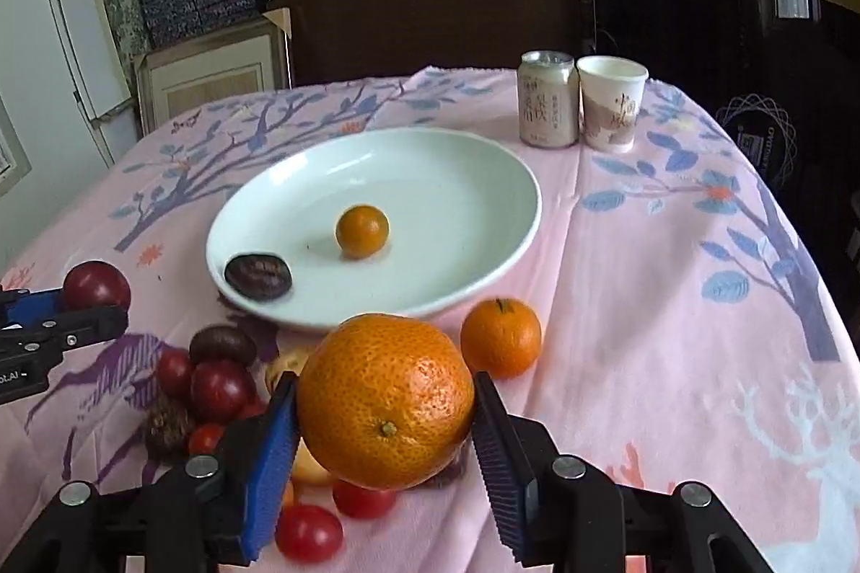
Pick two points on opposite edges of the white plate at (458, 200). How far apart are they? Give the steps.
Actual size ≈ 24.8 cm
Edge pixels: (206, 251), (541, 202)
Apparent size = √((541 - 206)² + (251 - 202)²) = 339 px
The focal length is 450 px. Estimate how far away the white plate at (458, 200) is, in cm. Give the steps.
Depth = focal length × actual size / apparent size = 450 × 24.8 / 339 = 32.9 cm
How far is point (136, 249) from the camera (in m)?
0.408
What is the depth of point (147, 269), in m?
0.376
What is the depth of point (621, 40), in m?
0.874
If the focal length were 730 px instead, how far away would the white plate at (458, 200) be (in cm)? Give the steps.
Depth = focal length × actual size / apparent size = 730 × 24.8 / 339 = 53.4 cm
